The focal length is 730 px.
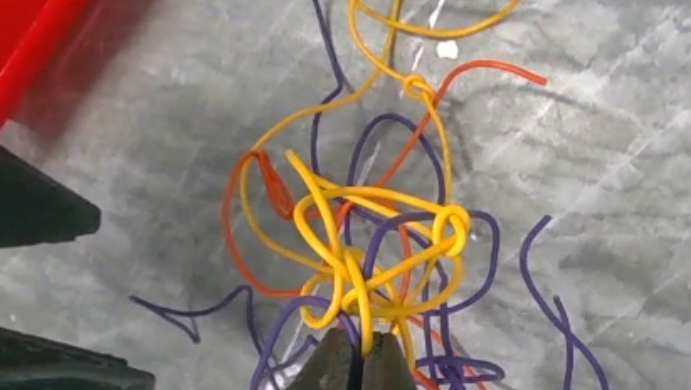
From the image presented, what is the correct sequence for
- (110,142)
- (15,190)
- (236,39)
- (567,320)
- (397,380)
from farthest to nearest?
(110,142) > (236,39) > (15,190) > (567,320) > (397,380)

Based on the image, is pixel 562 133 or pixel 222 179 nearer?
pixel 562 133

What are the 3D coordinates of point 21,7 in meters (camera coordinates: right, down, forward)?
(-0.112, -0.064, 0.265)

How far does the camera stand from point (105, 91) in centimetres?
29.8

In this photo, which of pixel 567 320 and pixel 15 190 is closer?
pixel 567 320

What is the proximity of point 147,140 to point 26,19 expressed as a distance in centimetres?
5.8

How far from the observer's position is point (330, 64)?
0.840 feet

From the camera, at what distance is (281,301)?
264 mm

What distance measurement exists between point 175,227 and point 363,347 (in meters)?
0.170

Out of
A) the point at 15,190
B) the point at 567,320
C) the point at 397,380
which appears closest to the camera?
the point at 397,380

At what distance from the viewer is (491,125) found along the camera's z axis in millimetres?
232

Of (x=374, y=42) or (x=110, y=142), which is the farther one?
(x=110, y=142)

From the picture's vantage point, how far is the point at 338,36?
10.03 inches

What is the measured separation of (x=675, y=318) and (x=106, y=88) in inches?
8.86

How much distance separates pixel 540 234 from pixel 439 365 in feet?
0.176

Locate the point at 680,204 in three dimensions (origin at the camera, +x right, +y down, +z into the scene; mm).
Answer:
(98, 3, 207)

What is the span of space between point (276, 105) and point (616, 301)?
0.439 ft

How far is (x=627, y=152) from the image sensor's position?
0.702ft

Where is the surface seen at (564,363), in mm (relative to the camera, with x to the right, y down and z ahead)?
(68, 53, 221)

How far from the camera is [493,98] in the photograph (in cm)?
23.2

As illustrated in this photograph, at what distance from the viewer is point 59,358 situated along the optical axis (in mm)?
191

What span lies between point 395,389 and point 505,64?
150 millimetres

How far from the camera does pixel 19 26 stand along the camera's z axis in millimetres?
267
